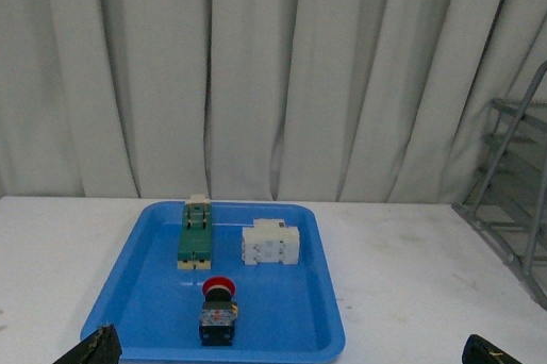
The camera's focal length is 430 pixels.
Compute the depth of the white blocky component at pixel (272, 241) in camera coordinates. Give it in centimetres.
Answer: 57.5 cm
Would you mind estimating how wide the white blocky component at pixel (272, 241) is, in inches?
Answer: 3.0 in
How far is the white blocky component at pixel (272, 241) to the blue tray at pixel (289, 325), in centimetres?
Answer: 13.4 cm
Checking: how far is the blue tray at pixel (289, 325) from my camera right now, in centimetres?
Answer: 48.3 cm
